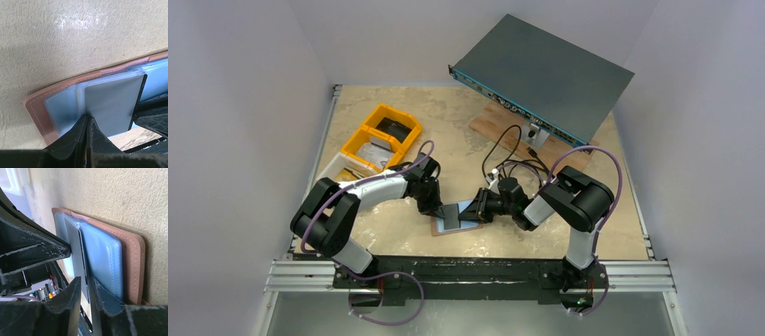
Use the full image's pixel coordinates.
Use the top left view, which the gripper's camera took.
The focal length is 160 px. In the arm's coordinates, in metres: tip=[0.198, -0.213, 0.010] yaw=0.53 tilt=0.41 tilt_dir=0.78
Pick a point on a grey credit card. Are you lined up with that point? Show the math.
Grey credit card: pixel (111, 104)
Where the gripper would land: (85, 113)
Offset right in the picture ~ 0.023 m
Offset up in the picture ~ 0.011 m
Picture right, in the arm's axes = (cos(yaw), sin(yaw)) = (cos(0.53), sin(0.53)) = (0.863, 0.506)
Picture up, in the arm's axes = (-sin(yaw), cos(yaw)) = (-0.506, 0.863)
Move = offset right * picture right + offset up * picture up = 0.023 * (0.863, 0.506) + 0.011 * (-0.506, 0.863) = (0.014, 0.021) m
Goal = tip + move = (0.198, -0.213) + (0.014, 0.021) = (0.212, -0.192) m
Distance to move = sqrt(0.014**2 + 0.021**2) = 0.025 m
Lined up (within 0.02 m)? 0.025 >= 0.02, so no
